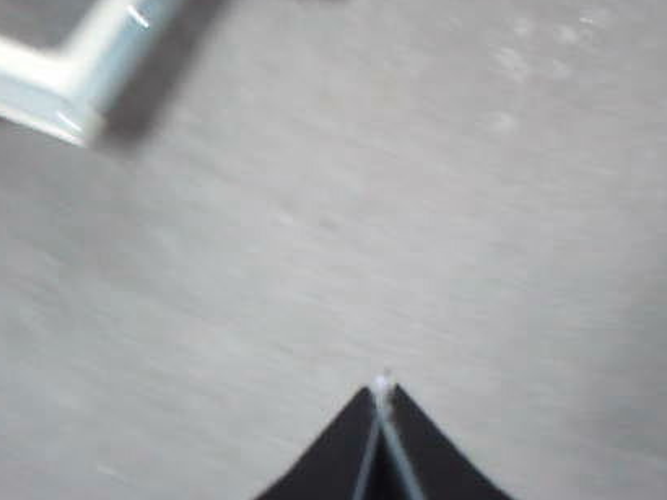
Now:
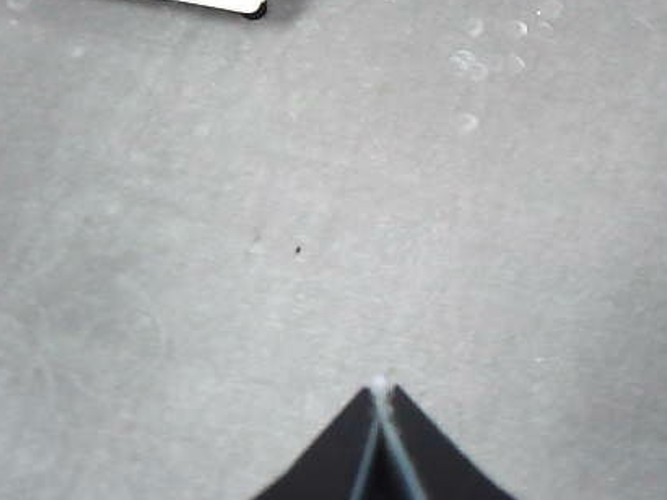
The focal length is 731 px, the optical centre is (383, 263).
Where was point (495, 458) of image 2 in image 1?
[493, 447]
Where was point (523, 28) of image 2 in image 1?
[568, 34]
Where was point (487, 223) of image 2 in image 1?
[512, 224]
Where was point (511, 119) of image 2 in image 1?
[547, 124]
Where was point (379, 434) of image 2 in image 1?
on the gripper
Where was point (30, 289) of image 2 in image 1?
[70, 231]
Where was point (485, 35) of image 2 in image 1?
[531, 35]
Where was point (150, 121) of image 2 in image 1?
[199, 81]
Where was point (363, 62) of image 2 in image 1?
[411, 49]
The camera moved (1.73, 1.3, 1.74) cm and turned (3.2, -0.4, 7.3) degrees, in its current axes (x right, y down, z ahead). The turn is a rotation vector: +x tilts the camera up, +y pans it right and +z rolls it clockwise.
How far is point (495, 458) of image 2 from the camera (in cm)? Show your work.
Same point in image 1: (493, 447)
Lens distortion: small
Corrected for the turn = (493, 447) rotated by (-3.2, 0.4, -7.3) degrees = (525, 475)
Shift in x = 525 − 495 = 30 px
Pixels from centre = 525 − 383 = 142 px
Depth = (focal length × move right − pixels from centre × move ahead) / shift = (731 × 1.73 − 142 × 1.74) / 30 = (1264.63 − 247.08) / 30 = 1017.55 / 30 = 33.9 cm
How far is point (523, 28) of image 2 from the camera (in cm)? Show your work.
Same point in image 1: (568, 34)
Lens distortion: small
Corrected for the turn = (568, 34) rotated by (-3.2, 0.4, -7.3) degrees = (543, 56)
Shift in y = 56 − 28 = 28 px
Pixels from centre = 56 − 263 = -207 px
Depth = (focal length × move down − pixels from centre × move ahead) / shift = (731 × 1.3 − (-207) × 1.74) / 28 = (950.3 − (-360.18)) / 28 = 1310.48 / 28 = 46.8 cm
